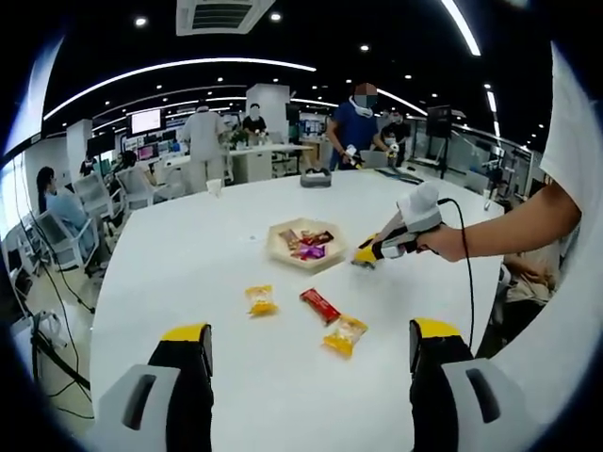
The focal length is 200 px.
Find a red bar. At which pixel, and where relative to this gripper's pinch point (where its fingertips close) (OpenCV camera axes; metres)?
[319,305], offset (0.025, 0.082, 0.214)

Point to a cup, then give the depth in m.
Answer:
(215, 186), 0.829 m

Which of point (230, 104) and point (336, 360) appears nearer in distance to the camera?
point (336, 360)

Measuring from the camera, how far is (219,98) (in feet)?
15.718

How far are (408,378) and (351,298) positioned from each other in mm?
192

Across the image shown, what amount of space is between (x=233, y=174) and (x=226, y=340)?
3087 millimetres

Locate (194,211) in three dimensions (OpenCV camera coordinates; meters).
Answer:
(-0.460, -0.081, 0.723)

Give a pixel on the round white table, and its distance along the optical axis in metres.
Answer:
[188, 245], 0.510 metres

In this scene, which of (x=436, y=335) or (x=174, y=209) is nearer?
(x=436, y=335)

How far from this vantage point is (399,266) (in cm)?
45.9

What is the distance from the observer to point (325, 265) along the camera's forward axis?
1.514ft

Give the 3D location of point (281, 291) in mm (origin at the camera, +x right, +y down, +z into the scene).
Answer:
(-51, 120, 383)

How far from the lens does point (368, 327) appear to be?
12.10 inches

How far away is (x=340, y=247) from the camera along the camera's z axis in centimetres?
50.9

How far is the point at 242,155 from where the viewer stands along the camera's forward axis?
2691mm

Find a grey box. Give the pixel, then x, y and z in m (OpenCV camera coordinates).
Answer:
(316, 178), at (0.047, -0.272, 1.006)

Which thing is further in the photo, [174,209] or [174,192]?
[174,192]

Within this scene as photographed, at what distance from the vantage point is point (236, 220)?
0.651 metres

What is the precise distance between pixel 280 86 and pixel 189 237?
601.6cm

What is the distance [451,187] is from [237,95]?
6301 millimetres

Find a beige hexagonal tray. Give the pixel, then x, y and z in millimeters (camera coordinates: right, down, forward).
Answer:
(278, 247), at (-74, 41, 512)

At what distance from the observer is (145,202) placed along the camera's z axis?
1599 millimetres
